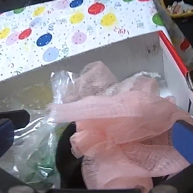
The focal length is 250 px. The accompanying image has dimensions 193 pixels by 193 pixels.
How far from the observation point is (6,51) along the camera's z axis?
54.6 cm

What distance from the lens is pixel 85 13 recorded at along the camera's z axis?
0.562m

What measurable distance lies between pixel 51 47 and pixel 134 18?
7.53 inches

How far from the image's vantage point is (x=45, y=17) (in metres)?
0.595

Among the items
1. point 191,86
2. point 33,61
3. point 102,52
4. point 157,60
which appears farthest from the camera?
point 33,61

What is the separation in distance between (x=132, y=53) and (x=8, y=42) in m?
0.363

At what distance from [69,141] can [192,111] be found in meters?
0.148

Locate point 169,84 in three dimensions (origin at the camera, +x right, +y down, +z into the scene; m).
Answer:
(0.110, -0.017, 0.361)

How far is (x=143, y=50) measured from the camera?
33.4cm

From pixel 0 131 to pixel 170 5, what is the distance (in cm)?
135.3

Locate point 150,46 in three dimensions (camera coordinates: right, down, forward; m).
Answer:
(0.075, -0.068, 0.329)

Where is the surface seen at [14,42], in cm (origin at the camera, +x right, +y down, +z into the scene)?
(-20.0, -12.8, 56.1)

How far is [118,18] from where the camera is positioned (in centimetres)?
52.2

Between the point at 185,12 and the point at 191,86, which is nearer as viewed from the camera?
the point at 191,86

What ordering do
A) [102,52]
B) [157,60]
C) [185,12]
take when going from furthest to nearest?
[185,12] → [157,60] → [102,52]

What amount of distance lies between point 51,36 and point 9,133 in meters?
0.444

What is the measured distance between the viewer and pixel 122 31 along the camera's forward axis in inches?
19.31

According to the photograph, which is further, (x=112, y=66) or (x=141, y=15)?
(x=141, y=15)

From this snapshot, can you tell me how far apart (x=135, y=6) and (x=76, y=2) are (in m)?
0.165

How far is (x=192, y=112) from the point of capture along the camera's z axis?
27.9 centimetres

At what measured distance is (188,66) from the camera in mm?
756

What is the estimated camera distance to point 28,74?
0.326 m
